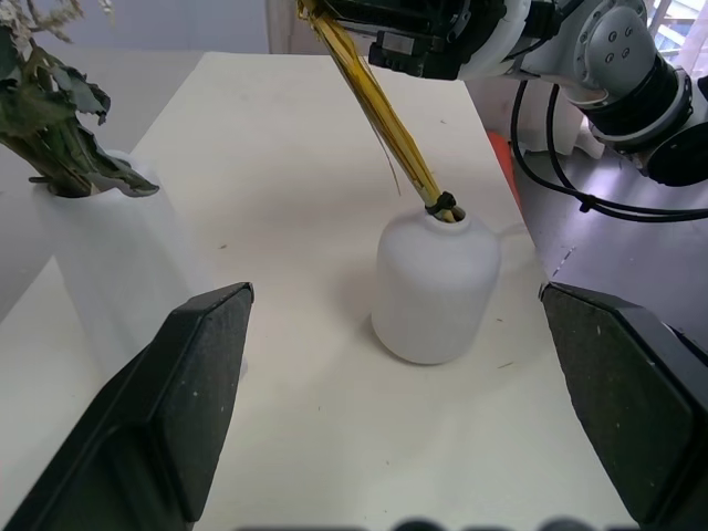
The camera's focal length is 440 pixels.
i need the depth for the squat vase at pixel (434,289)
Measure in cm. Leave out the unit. 23
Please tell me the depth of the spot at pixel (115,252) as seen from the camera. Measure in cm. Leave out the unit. 18
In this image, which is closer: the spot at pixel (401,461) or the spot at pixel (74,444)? spot at pixel (74,444)
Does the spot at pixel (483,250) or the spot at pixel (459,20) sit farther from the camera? spot at pixel (483,250)
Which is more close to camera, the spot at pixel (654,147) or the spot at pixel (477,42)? spot at pixel (477,42)
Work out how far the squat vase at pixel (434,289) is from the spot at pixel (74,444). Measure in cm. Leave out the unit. 19
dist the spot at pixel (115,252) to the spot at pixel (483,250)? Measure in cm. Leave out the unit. 17
